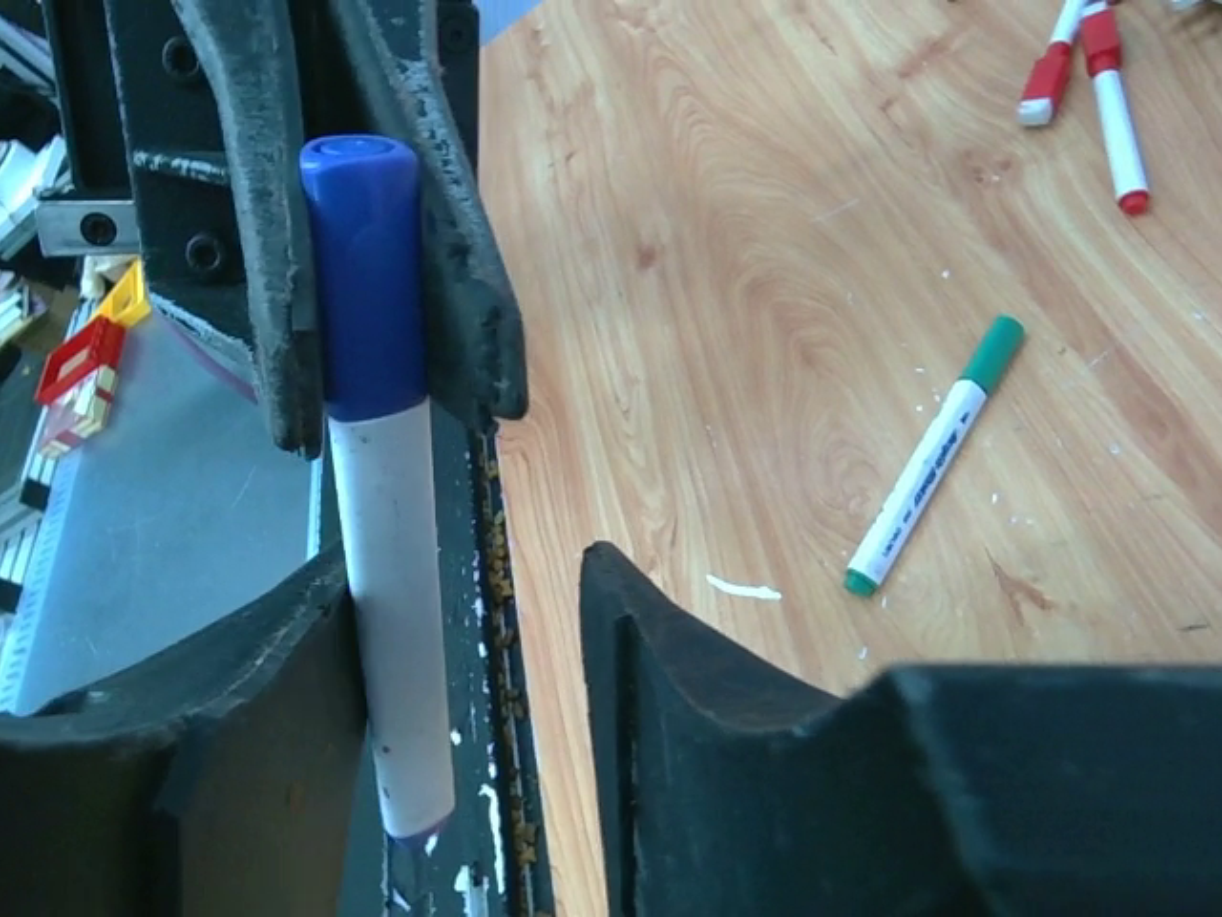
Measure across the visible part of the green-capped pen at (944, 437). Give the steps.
Real span ≈ 12.4 cm
Opposite edges: (853, 593), (1014, 320)
Span in pixels = √((1014 - 853)² + (593 - 320)²) = 317 px
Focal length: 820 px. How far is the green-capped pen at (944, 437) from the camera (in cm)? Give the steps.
Distance from the camera = focal length × real span / span in pixels = 820 × 12.4 / 317 = 32.1 cm
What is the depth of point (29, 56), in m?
0.731
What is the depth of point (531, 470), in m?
0.442
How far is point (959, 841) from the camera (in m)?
0.035
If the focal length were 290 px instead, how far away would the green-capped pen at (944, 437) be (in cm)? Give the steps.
Distance from the camera = focal length × real span / span in pixels = 290 × 12.4 / 317 = 11.3 cm
